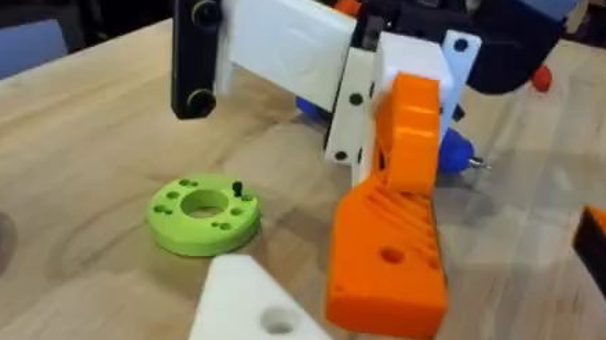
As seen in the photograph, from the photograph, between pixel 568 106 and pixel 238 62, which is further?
pixel 568 106

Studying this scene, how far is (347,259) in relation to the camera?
168 mm

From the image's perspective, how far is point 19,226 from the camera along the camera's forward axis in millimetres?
416

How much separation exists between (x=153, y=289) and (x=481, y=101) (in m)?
0.478

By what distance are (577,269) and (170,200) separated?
0.343 m

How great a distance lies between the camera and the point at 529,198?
18.70 inches

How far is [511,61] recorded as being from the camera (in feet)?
1.135

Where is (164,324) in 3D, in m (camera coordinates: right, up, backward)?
(-0.093, -0.104, -0.341)

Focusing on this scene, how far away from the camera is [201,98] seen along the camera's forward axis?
0.367 metres

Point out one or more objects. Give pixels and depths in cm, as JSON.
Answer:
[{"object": "lime-green disc", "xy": [204, 212], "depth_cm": 43.5}]

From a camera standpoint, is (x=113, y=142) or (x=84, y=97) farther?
(x=84, y=97)

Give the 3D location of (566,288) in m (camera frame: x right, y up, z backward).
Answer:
(0.210, -0.094, -0.379)

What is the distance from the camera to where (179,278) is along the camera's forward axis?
375 mm

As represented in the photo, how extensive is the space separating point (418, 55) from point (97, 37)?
105.75 inches

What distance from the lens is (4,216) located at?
0.425 meters

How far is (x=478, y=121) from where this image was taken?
1.973ft

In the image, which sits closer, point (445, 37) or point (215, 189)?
point (445, 37)

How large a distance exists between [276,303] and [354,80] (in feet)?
0.567
